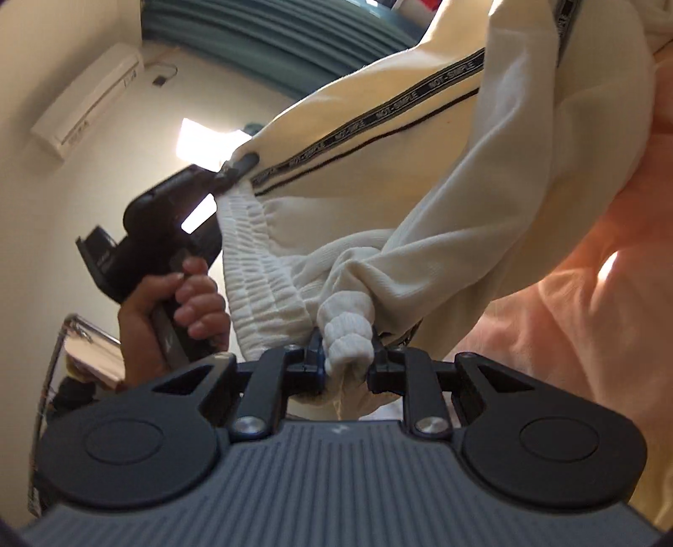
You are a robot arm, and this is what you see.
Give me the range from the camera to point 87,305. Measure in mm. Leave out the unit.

958

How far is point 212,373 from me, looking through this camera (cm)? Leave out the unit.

7.6

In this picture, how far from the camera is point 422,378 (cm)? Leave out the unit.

7.7

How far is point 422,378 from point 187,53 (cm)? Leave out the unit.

247.5

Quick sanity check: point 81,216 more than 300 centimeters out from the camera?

nope

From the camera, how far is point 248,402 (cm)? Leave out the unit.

6.4

